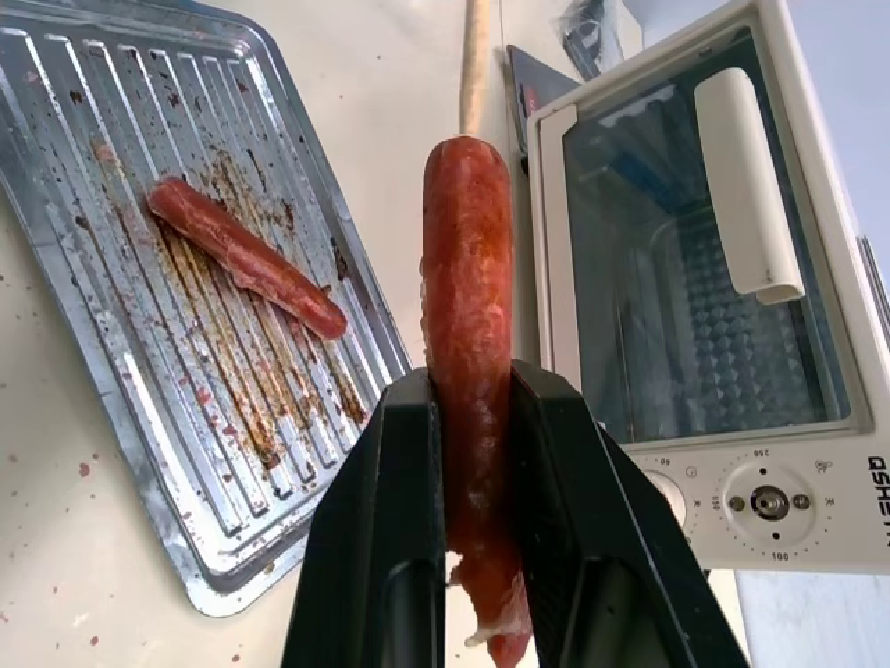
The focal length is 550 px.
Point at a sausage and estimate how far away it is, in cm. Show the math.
Location: (465, 279)
Edge pixels: (460, 136), (484, 641)
Size in pixels = sqrt((484 - 460)**2 + (641 - 136)**2) = 506 px
Real size ~ 8.4 cm
Depth = focal length * real size / size in pixels = 550 * 8.4 / 506 = 9.1 cm
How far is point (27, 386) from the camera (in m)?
0.170
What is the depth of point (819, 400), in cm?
25.3
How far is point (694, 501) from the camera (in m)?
0.269
